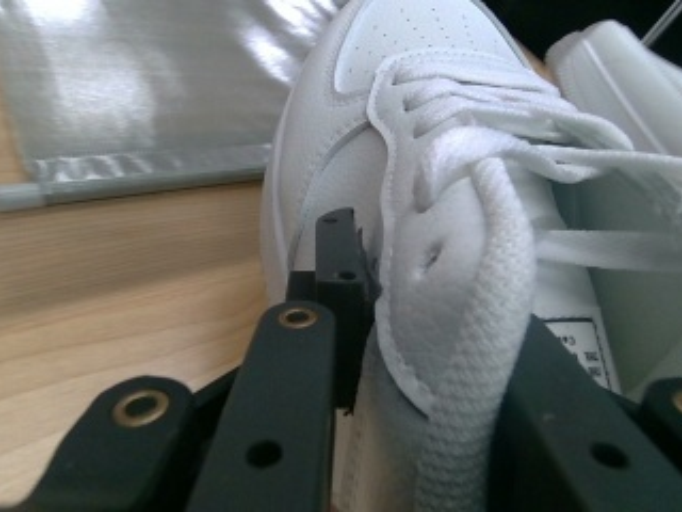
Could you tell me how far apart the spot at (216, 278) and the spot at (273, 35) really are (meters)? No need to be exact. about 0.26 m
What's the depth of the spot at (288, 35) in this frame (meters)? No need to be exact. about 0.39 m
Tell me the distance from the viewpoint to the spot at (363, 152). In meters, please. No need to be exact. about 0.12 m
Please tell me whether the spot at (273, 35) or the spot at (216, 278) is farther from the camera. the spot at (273, 35)
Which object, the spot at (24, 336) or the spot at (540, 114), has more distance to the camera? the spot at (24, 336)
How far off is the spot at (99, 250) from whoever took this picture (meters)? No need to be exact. about 0.21 m
